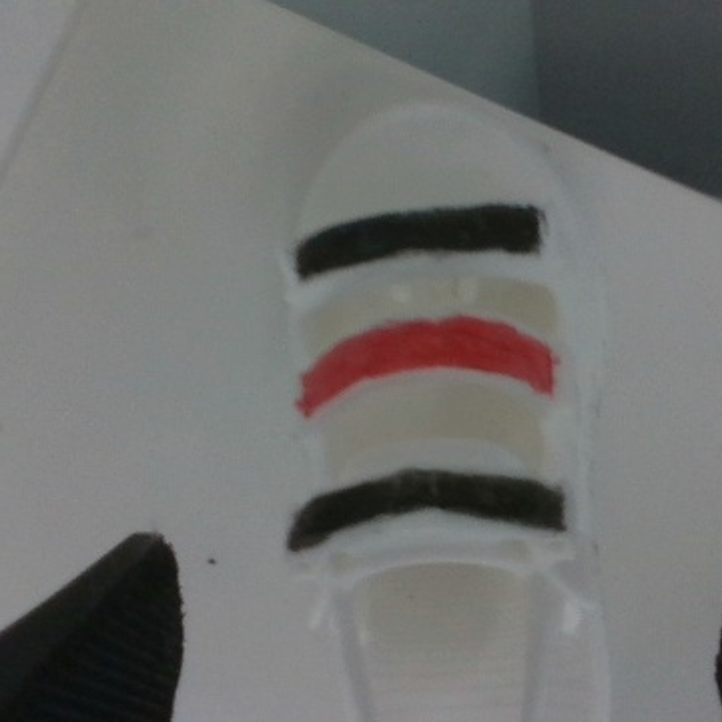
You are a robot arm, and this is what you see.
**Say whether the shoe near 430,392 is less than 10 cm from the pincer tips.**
Yes.

